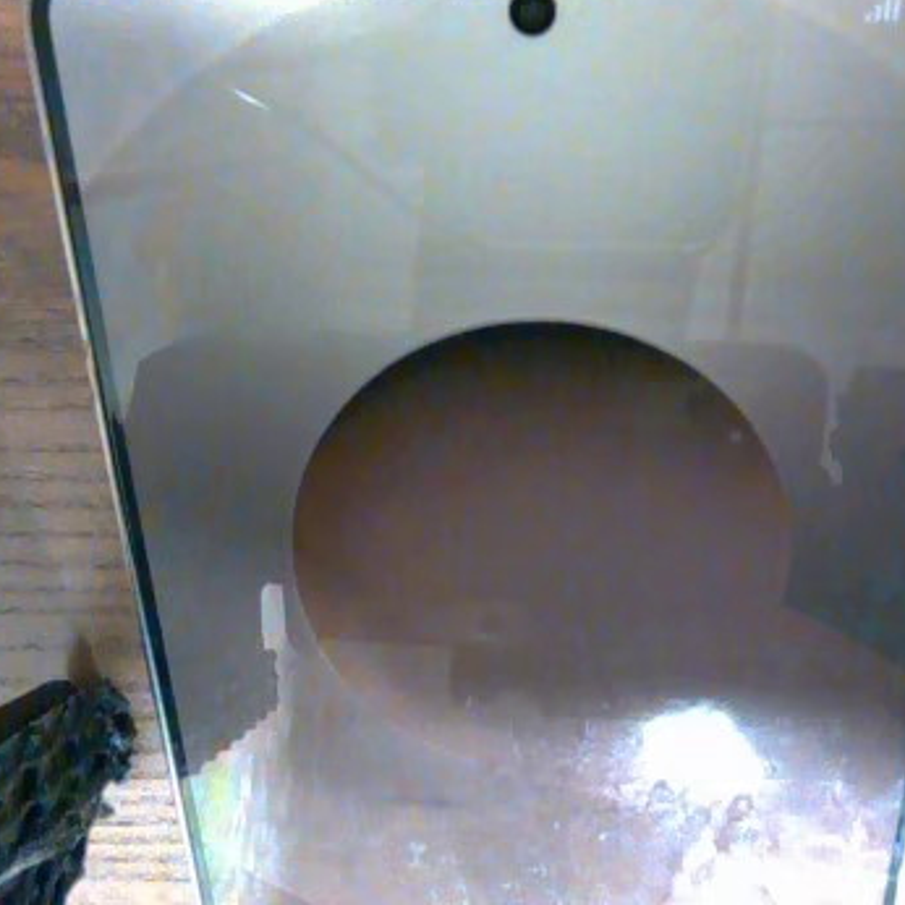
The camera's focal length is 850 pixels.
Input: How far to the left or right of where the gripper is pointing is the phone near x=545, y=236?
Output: Right: 0.003 m.
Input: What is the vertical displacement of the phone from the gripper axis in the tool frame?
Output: Up: 0.056 m.
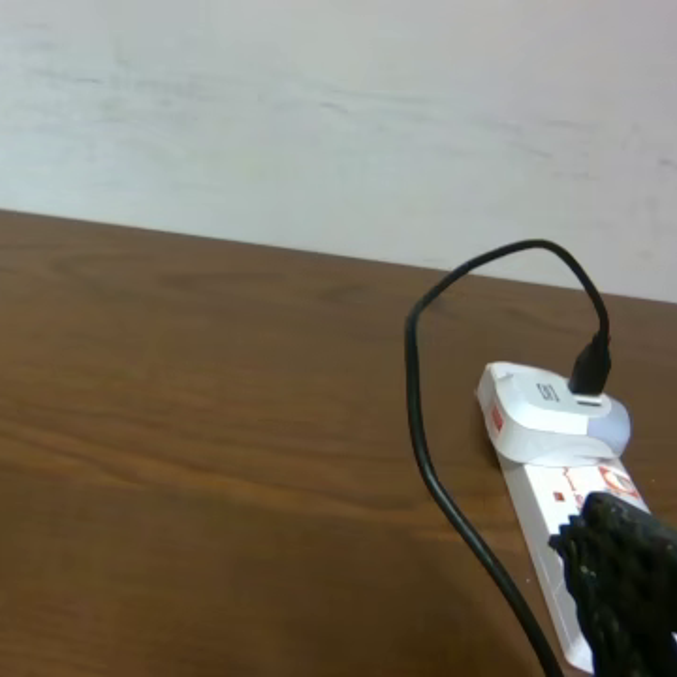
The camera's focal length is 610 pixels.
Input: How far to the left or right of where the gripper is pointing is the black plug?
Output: Right: 0.185 m.
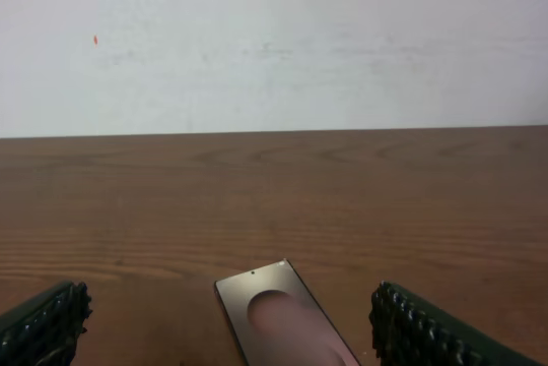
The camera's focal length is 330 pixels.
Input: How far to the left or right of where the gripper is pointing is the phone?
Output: Right: 0.043 m.
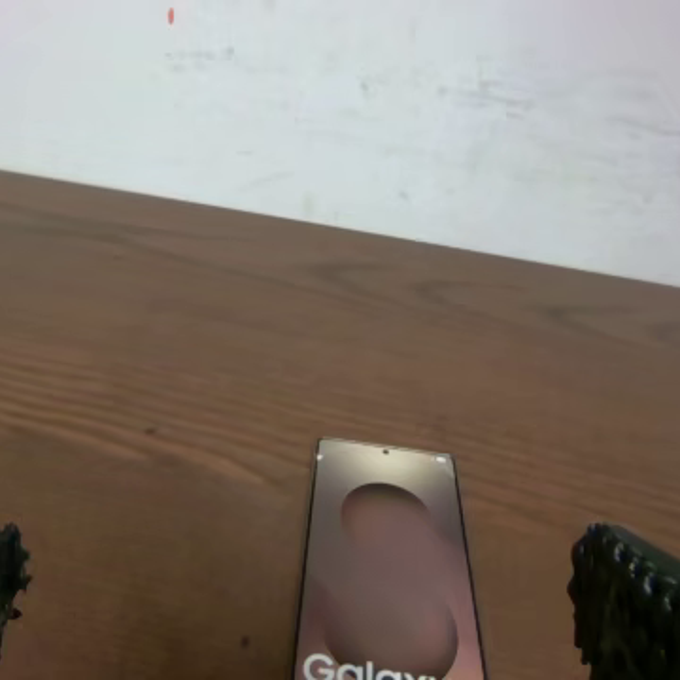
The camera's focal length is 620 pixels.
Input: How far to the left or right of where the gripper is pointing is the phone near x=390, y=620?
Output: Right: 0.038 m.
